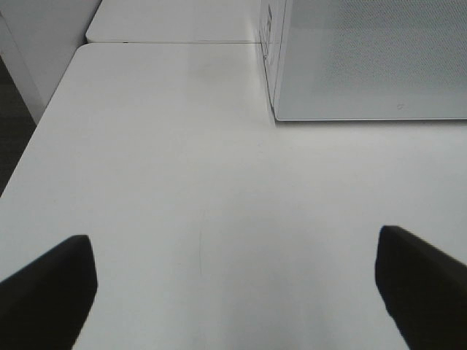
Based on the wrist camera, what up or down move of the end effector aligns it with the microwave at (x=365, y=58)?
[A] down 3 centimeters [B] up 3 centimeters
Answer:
[B] up 3 centimeters
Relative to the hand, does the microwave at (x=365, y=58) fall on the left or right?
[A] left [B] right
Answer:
[B] right
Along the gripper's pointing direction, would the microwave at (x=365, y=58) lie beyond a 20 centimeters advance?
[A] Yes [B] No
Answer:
[A] Yes
